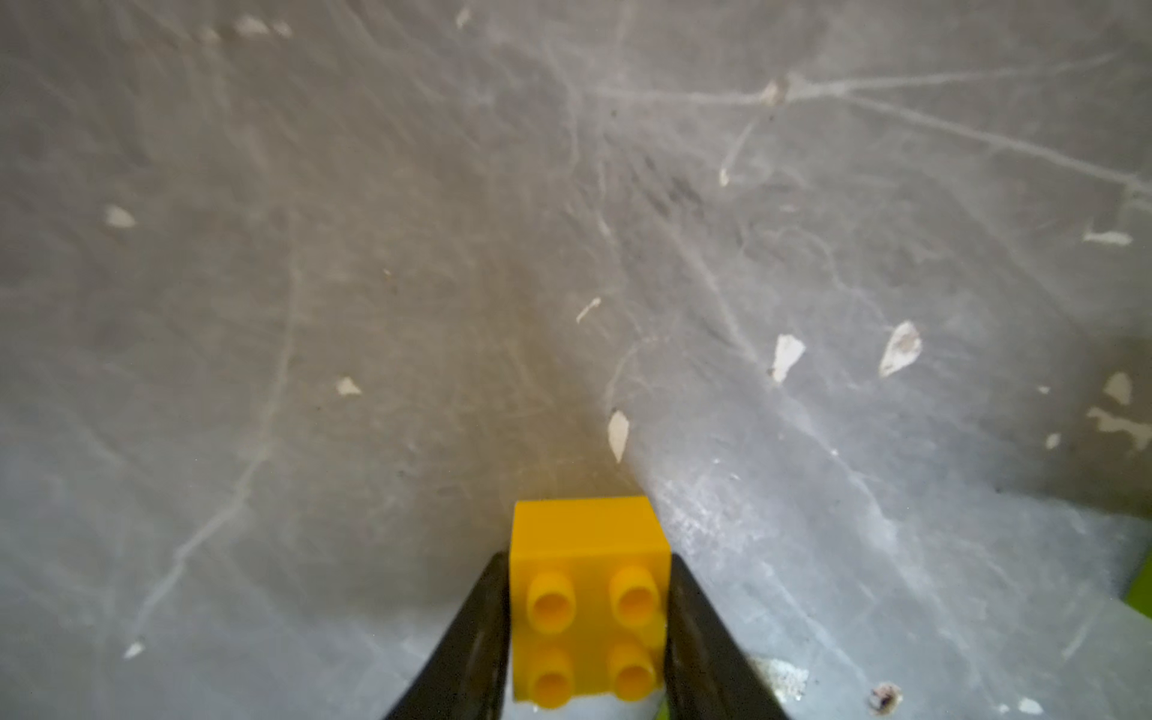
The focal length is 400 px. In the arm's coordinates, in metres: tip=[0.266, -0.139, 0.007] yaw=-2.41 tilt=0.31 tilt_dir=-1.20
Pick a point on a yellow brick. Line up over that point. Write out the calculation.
Yellow brick: pixel (590, 558)
Spot straight below the gripper: (579, 577)
Gap right in the image ≈ 0.001 m
Gap up in the image ≈ 0.014 m
Image right, in the arm's axes = (cos(yaw), sin(yaw)) = (cos(-2.41), sin(-2.41)) = (-0.744, -0.668)
Image up, in the arm's axes = (-sin(yaw), cos(yaw)) = (0.668, -0.744)
Move = gap right * image right + gap up * image up = 0.001 * (-0.744, -0.668) + 0.014 * (0.668, -0.744) = (0.009, -0.011) m
New position = tip + move = (0.266, -0.139) + (0.009, -0.011) = (0.275, -0.150) m
Length of the move = sqrt(0.009^2 + (-0.011)^2) = 0.014 m
Lined up already (within 0.02 m)? 0.014 < 0.02, so yes
